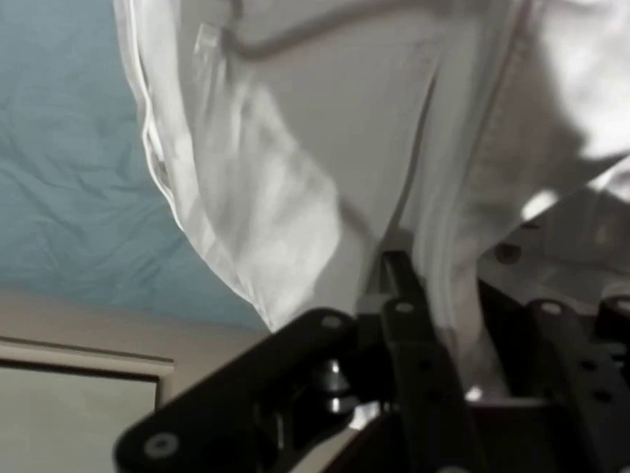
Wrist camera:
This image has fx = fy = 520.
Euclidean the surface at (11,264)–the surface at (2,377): 0.255 metres
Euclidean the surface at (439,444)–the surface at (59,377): 1.157 metres
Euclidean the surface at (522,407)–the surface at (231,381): 0.054 metres
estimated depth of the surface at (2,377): 1.045 metres
